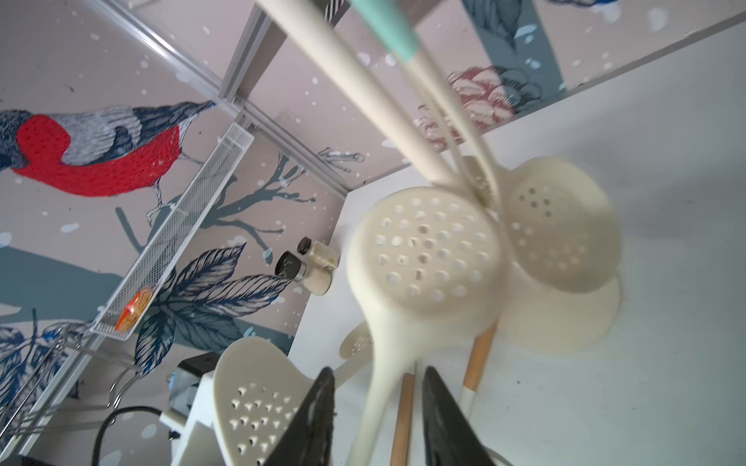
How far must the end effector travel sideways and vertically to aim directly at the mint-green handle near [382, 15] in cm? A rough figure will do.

right by 0 cm, up by 12 cm

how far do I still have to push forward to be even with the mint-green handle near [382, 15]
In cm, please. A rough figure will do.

8 cm

